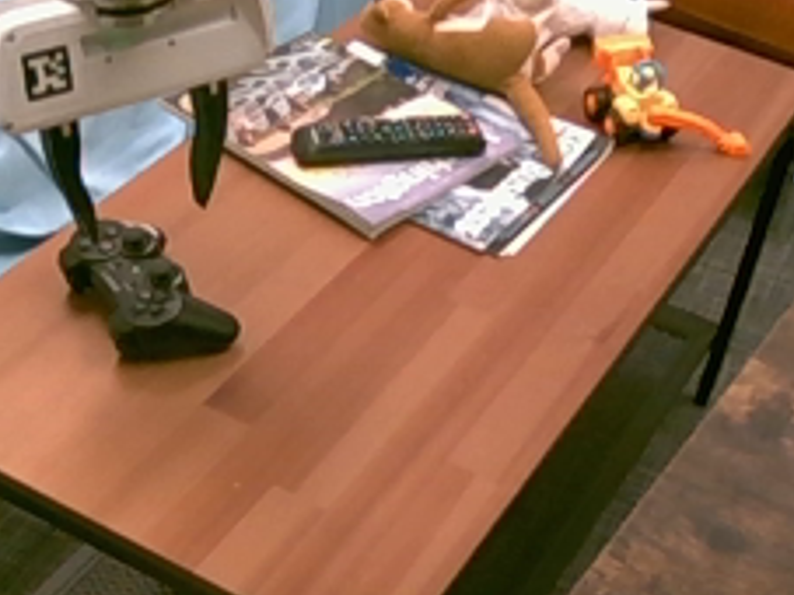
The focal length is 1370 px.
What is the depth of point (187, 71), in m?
0.905
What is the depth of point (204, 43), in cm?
90.1
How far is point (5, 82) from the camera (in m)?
0.839
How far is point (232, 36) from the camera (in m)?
0.909
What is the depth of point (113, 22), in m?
0.848
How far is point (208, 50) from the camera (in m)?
0.905
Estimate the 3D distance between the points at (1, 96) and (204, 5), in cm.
14.5
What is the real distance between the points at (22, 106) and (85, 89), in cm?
4.2
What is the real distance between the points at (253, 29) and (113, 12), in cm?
10.6
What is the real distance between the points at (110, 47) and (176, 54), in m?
0.046
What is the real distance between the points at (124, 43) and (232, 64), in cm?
8.0
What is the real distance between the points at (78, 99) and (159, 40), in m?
0.065
